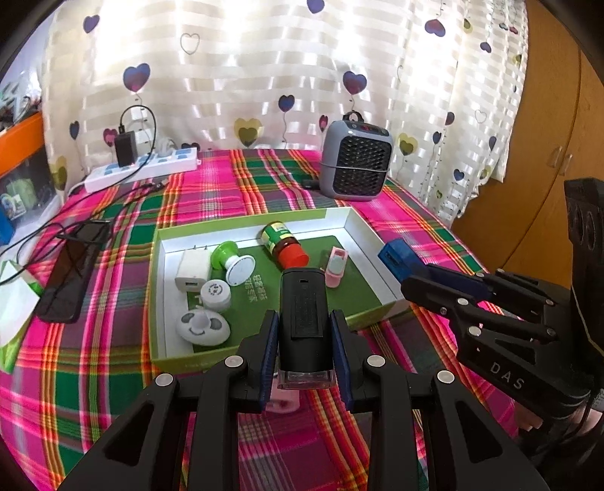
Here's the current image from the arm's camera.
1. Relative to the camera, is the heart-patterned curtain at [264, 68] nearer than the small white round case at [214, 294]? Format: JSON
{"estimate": false}
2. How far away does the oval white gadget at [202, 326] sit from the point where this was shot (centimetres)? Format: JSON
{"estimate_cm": 15.9}
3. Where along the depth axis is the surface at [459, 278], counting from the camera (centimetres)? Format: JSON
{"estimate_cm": 13.7}
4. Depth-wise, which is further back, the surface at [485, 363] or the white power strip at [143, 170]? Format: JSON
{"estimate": "white power strip at [143, 170]"}
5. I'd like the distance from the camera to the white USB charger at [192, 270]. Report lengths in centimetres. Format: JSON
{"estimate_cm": 19.9}
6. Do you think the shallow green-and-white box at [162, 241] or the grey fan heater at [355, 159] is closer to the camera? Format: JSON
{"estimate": "shallow green-and-white box"}
